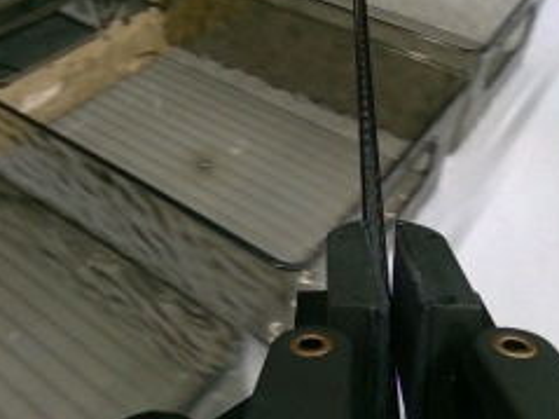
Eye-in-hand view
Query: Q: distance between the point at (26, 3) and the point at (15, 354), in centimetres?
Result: About 21.2 centimetres, straight-line.
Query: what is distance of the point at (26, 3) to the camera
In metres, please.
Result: It's 0.332 metres away.
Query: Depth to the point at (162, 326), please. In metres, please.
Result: Depth: 0.229 metres.
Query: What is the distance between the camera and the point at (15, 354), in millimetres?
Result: Approximately 246 millimetres.
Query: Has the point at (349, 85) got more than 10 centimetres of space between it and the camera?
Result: yes
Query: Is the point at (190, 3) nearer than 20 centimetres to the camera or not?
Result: no
